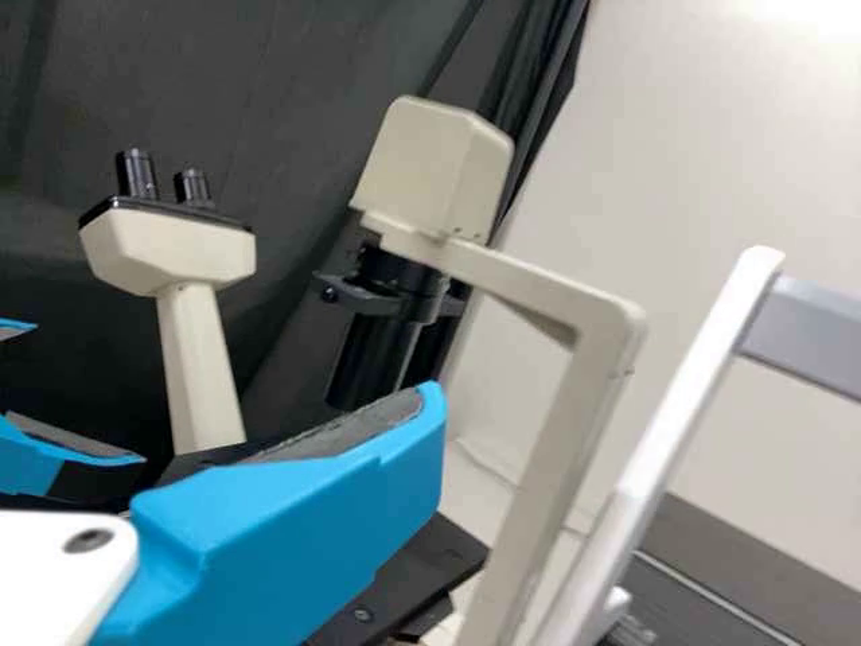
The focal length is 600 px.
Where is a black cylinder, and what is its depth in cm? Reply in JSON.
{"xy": [136, 174], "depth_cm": 45.5}
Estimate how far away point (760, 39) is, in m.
0.914
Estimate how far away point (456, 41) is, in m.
0.935
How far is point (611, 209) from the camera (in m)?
1.035
